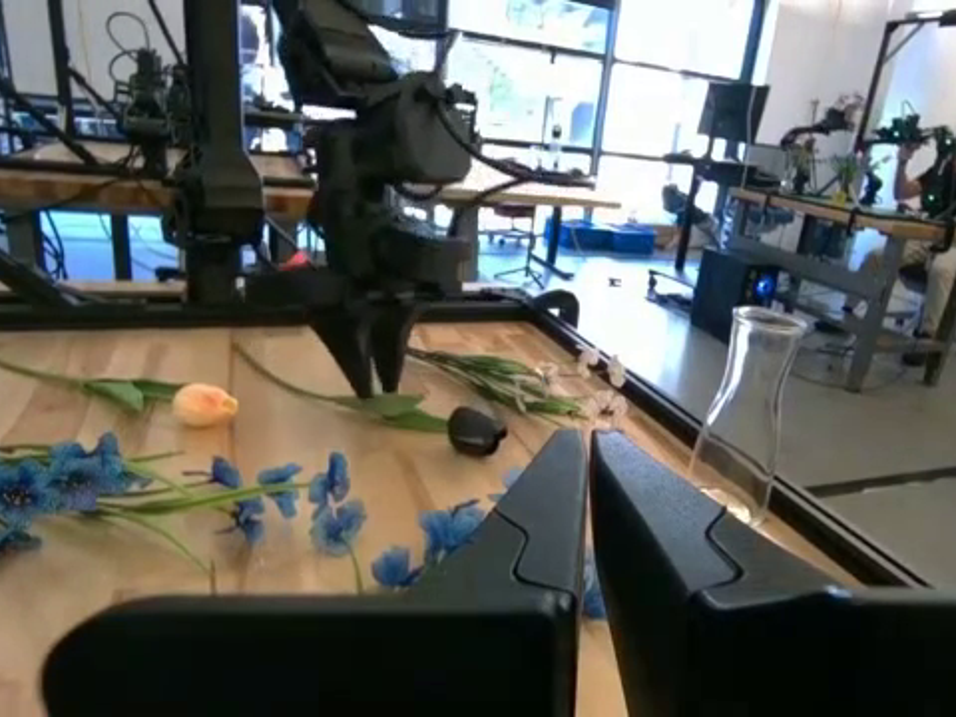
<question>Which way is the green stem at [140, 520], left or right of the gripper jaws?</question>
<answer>My answer: left.</answer>
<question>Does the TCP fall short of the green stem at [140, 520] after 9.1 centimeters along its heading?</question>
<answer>Yes</answer>
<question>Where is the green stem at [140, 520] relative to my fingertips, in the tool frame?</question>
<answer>It's 23.8 centimeters to the left, 16.4 centimeters down and 21.3 centimeters forward in the gripper's frame.</answer>
